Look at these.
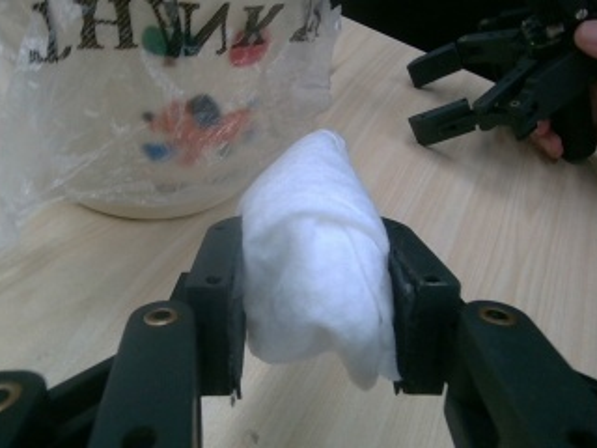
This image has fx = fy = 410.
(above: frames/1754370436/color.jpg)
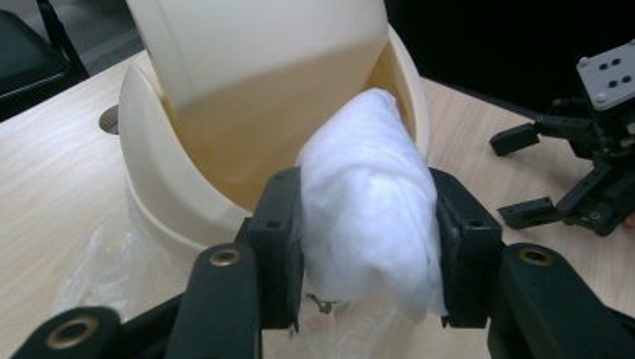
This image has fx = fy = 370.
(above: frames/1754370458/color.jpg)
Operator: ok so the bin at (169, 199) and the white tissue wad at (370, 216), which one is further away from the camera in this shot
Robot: bin
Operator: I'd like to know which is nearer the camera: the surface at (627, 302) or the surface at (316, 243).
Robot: surface at (316, 243)
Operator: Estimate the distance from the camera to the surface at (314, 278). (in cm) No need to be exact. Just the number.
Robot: 9
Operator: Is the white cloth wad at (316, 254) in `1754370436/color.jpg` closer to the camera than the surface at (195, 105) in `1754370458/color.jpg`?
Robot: yes
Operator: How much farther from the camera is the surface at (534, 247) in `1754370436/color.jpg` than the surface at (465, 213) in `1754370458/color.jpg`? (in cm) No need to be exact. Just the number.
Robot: 18
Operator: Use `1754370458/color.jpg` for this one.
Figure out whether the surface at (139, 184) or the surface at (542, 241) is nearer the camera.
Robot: surface at (139, 184)
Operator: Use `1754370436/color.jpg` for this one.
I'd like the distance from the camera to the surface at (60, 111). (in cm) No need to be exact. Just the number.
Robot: 13
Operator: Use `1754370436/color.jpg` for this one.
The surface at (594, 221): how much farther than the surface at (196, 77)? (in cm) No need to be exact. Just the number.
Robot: 15
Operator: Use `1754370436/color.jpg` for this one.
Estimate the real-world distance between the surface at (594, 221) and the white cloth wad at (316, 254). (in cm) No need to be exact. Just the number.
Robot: 29
